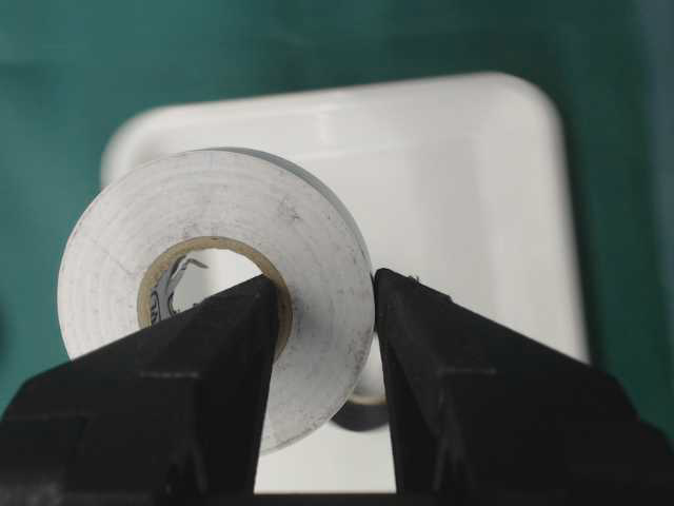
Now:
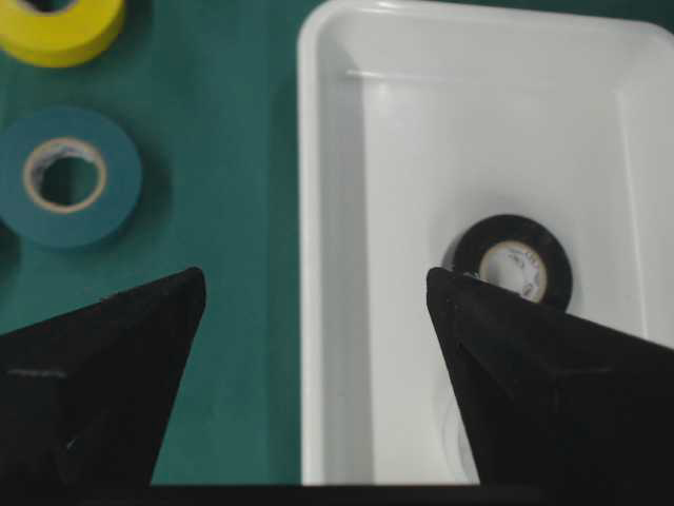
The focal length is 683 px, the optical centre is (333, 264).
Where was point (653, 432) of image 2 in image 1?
on the gripper
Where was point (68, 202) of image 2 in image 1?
out of view
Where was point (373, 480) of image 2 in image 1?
out of view
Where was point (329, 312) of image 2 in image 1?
hidden
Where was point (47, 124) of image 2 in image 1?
out of view
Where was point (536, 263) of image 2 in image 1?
hidden
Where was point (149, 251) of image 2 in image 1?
out of view
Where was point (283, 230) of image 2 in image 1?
hidden
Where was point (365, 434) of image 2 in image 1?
out of view
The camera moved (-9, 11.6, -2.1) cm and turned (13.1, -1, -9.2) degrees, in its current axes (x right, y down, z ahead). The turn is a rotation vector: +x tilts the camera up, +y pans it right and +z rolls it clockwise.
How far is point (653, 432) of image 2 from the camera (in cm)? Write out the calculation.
In image 1: it moves with the camera, so can't triangulate
Depth ≈ 7.8 cm
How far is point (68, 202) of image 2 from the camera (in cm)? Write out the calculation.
In image 1: out of view, so can't triangulate
Depth ≈ 33.8 cm
